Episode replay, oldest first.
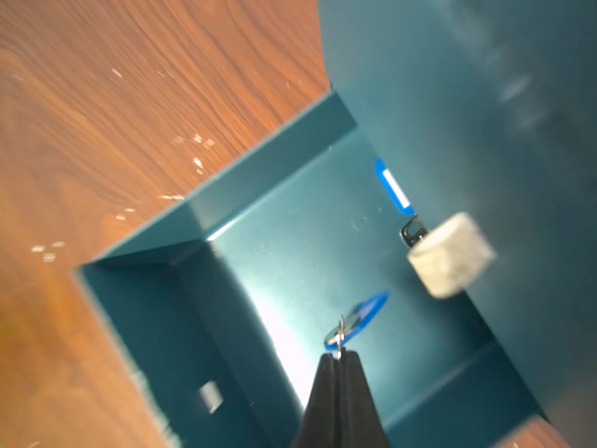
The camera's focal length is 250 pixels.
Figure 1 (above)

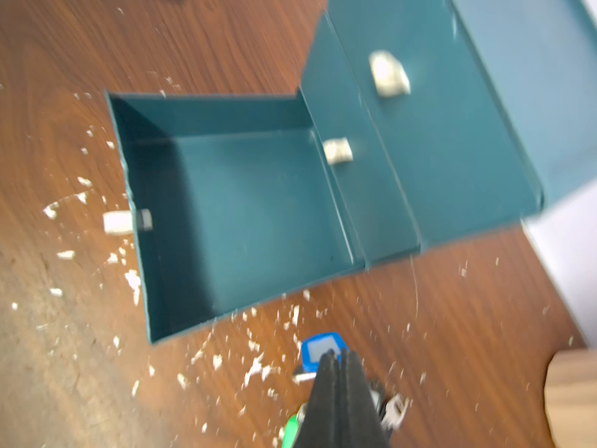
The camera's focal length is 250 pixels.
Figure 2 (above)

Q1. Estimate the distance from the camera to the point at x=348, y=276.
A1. That's 32.1 centimetres.

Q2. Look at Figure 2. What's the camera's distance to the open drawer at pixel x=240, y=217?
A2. It's 28.4 centimetres away.

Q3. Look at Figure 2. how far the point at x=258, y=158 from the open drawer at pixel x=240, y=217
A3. Roughly 7.2 centimetres.

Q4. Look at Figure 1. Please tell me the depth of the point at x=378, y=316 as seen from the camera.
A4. Around 18.3 centimetres.

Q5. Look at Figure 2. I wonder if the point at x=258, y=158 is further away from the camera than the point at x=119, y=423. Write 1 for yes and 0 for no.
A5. 1

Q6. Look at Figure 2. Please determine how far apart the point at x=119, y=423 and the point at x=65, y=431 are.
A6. Around 3.3 centimetres, point to point.

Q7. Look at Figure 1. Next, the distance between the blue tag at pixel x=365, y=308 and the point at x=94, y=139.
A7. About 26.5 centimetres, straight-line.

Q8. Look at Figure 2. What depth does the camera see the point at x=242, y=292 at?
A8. Depth: 26.8 centimetres.

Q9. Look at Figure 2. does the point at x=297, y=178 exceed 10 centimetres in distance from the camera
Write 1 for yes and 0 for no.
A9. 1

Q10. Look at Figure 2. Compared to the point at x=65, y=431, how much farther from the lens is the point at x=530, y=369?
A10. I'd say 16.6 centimetres.

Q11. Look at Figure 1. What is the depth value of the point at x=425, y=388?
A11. Looks like 16.9 centimetres.

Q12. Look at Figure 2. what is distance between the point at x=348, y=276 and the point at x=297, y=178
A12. That's roughly 13.5 centimetres.

